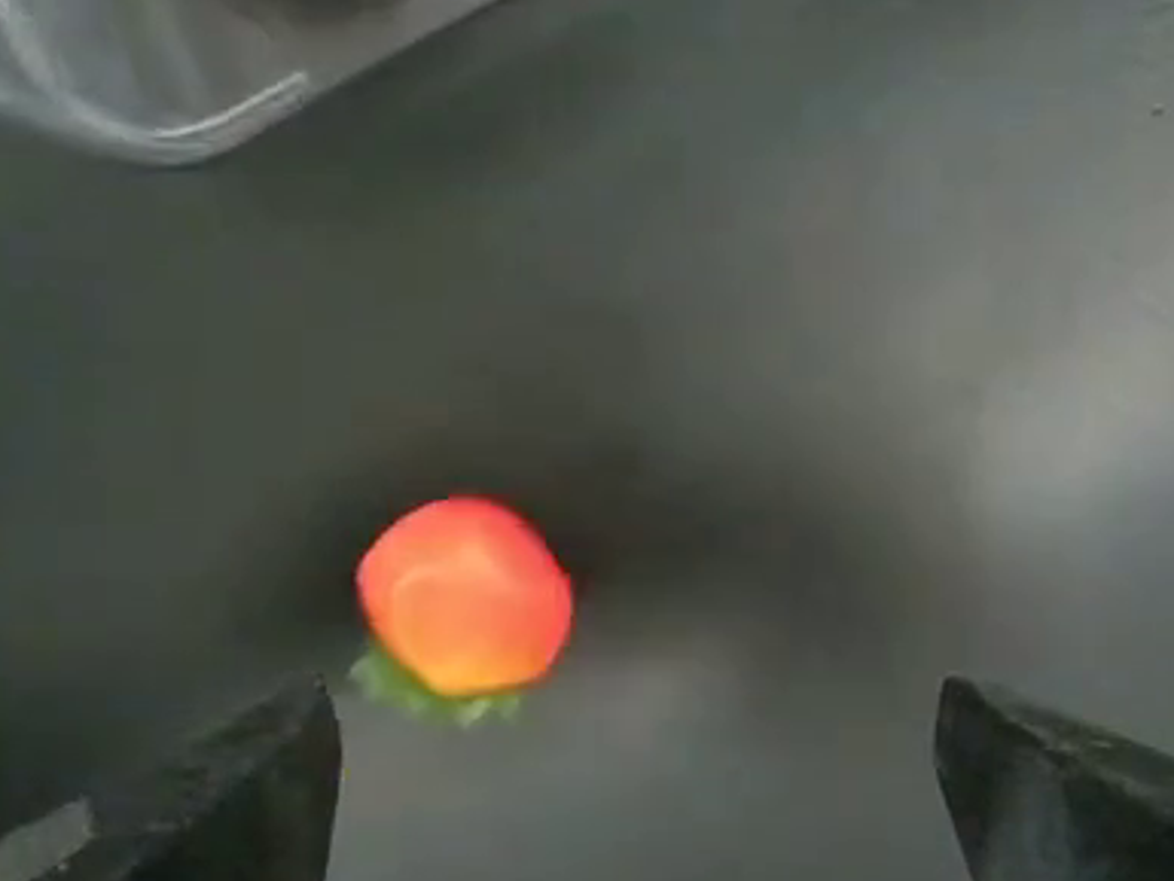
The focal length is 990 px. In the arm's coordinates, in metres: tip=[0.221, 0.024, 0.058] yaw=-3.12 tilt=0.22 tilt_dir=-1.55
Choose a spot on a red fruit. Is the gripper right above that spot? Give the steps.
Red fruit: at (461, 580)
Going straight down, the gripper lands at: (612, 604)
Gap right in the picture ≈ -0.024 m
Gap up in the picture ≈ 0.010 m
Picture right, in the arm's axes = (cos(yaw), sin(yaw)) = (cos(-3.12), sin(-3.12)) = (-1.000, -0.022)
Picture up, in the arm's axes = (-sin(yaw), cos(yaw)) = (0.022, -1.000)
Move = gap right × picture right + gap up × picture up = -0.024 × (-1.000, -0.022) + 0.010 × (0.022, -1.000) = (0.024, -0.009) m
New position = tip + move = (0.221, 0.024) + (0.024, -0.009) = (0.245, 0.015) m
Distance to move = √(0.024² + (-0.009)²) = 0.026 m
Lined up (within 0.02 m)? 0.026 ≥ 0.02, so no
